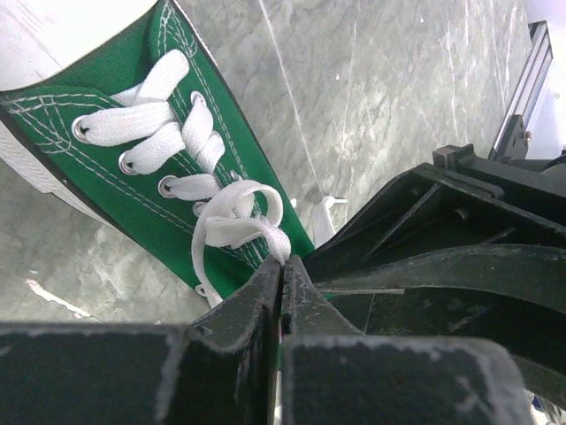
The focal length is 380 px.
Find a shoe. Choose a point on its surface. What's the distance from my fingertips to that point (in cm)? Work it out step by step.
Where the fingertips would meet: pixel (284, 260), depth ≈ 14.9 cm
Shoe: pixel (81, 80), depth ≈ 12.3 cm
Ahead = object depth - fingertip depth = 12.3 - 14.9 = -2.6 cm
Right of the fingertips ≈ -6.5 cm
Down from the fingertips ≈ -6.1 cm
Straight-line distance = sqrt(ahead^2 + right^2 + down^2) = sqrt((-2.6)^2 + (-6.5)^2 + (-6.1)^2) = 9.3 cm
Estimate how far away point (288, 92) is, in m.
0.241
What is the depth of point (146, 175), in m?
0.140
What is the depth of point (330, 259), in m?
0.185
